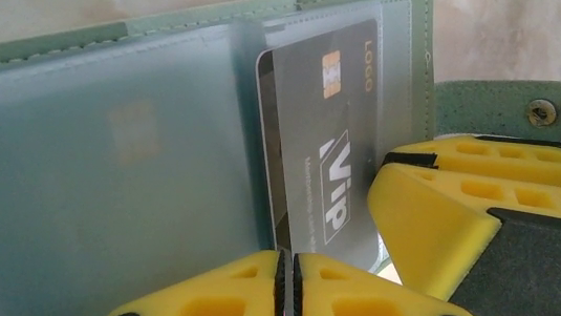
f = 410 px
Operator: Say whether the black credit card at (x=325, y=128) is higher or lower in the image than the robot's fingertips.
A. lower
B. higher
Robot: B. higher
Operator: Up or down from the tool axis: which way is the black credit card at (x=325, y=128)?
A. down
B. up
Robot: B. up
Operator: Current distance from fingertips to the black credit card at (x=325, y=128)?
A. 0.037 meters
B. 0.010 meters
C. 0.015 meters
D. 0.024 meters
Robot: A. 0.037 meters
